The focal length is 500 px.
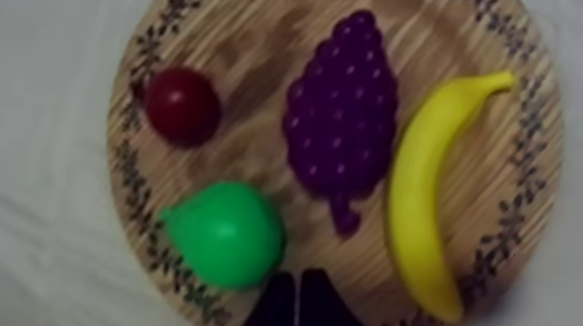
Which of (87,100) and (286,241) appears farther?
(87,100)

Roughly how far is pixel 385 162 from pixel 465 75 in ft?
0.28

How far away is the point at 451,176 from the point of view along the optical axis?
12.44 inches

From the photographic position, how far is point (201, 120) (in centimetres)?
33.5

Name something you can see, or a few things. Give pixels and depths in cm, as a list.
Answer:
- red fruit (182, 104): 32.3 cm
- pear (229, 233): 29.5 cm
- grapes (342, 117): 28.5 cm
- banana (428, 207): 29.0 cm

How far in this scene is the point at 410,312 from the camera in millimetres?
315

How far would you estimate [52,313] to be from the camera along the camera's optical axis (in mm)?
404

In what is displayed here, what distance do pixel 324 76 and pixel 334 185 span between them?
0.06 meters

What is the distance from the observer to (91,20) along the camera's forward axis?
399mm

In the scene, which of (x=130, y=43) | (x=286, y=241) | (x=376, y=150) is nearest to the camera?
(x=376, y=150)

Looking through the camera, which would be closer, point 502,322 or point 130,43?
point 502,322

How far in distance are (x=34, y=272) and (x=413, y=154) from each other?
1.138 ft

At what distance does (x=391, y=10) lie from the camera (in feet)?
1.08

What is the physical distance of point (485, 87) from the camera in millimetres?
294

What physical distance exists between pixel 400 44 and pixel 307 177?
11.5cm

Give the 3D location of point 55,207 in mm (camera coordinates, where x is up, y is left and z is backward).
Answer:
(-39, 207, -404)

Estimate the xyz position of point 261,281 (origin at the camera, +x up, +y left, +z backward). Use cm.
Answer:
(-7.6, 1.9, -31.7)

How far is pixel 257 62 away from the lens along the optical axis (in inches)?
14.05
